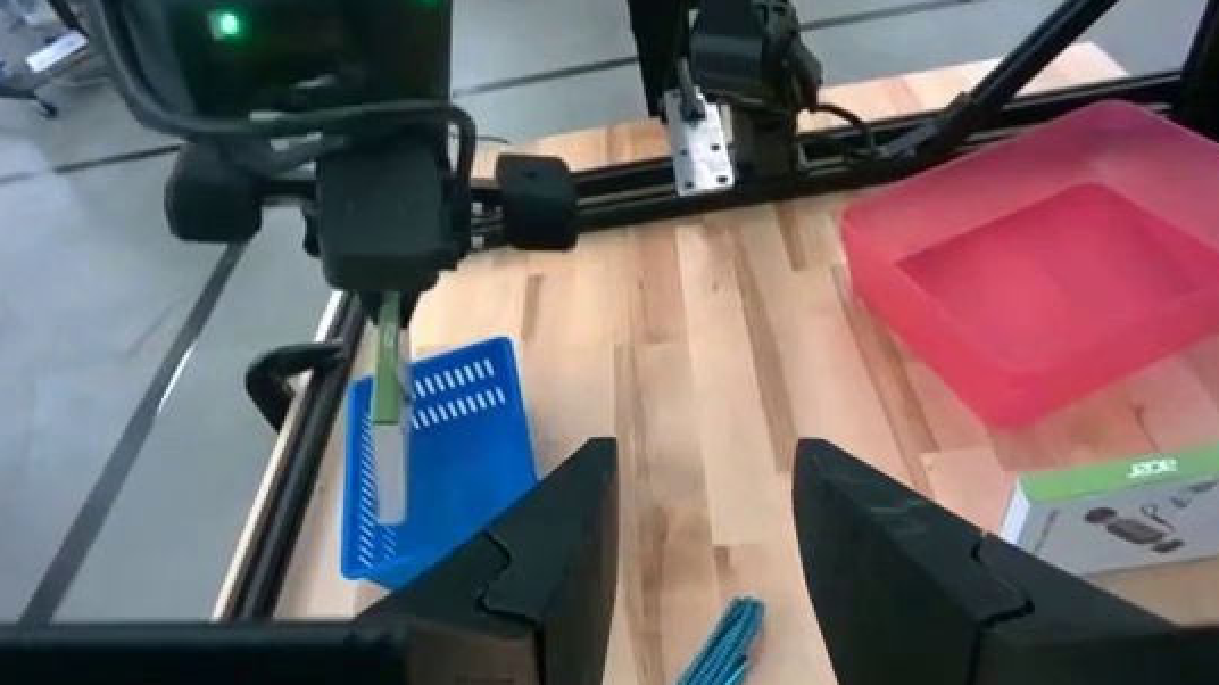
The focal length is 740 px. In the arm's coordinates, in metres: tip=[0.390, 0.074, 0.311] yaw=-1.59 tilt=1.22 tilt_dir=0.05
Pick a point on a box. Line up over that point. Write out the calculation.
Box: pixel (1158, 508)
Where the gripper would land: below the picture
Gap right in the picture ≈ 0.191 m
Gap up in the picture ≈ 0.142 m
Picture right, in the arm's axes = (cos(yaw), sin(yaw)) = (cos(-1.59), sin(-1.59)) = (-0.019, -1.000)
Picture up, in the arm's axes = (-sin(yaw), cos(yaw)) = (1.000, -0.019)
Move = gap right · picture right + gap up · picture up = 0.191 · (-0.019, -1.000) + 0.142 · (1.000, -0.019) = (0.138, -0.194) m
New position = tip + move = (0.390, 0.074) + (0.138, -0.194) = (0.528, -0.120) m
Length of the move = √(0.138² + (-0.194)²) = 0.238 m
Lined up to begin with (within 0.02 m)? 0.238 ≥ 0.02, so no
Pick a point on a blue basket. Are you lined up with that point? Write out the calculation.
Blue basket: pixel (469, 447)
Where the gripper would land: below the picture
Gap right in the picture ≈ -0.188 m
Gap up in the picture ≈ 0.276 m
Picture right, in the arm's axes = (cos(yaw), sin(yaw)) = (cos(-1.59), sin(-1.59)) = (-0.019, -1.000)
Picture up, in the arm's axes = (-sin(yaw), cos(yaw)) = (1.000, -0.019)
Move = gap right · picture right + gap up · picture up = -0.188 · (-0.019, -1.000) + 0.276 · (1.000, -0.019) = (0.280, 0.183) m
New position = tip + move = (0.390, 0.074) + (0.280, 0.183) = (0.670, 0.257) m
Length of the move = √(0.280² + 0.183²) = 0.334 m
Lined up (within 0.02 m)? 0.334 ≥ 0.02, so no
